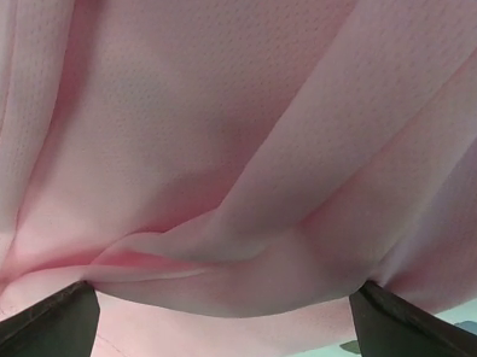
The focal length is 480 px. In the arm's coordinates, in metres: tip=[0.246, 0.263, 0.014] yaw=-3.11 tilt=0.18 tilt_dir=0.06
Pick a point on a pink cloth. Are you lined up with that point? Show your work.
Pink cloth: at (243, 127)
Spot straight below the gripper: (222, 288)
Gap right in the image: about 0.005 m
Gap up in the image: about 0.060 m
Image right, in the arm's axes = (cos(yaw), sin(yaw)) = (cos(-3.11), sin(-3.11)) = (-1.000, -0.032)
Image up, in the arm's axes = (-sin(yaw), cos(yaw)) = (0.032, -1.000)
Move = gap right * image right + gap up * image up = 0.005 * (-1.000, -0.032) + 0.060 * (0.032, -1.000) = (-0.003, -0.060) m
Goal = tip + move = (0.246, 0.263) + (-0.003, -0.060) = (0.243, 0.203) m
Distance to move = sqrt((-0.003)^2 + (-0.060)^2) = 0.060 m
Lined up (within 0.02 m)? 0.060 >= 0.02, so no
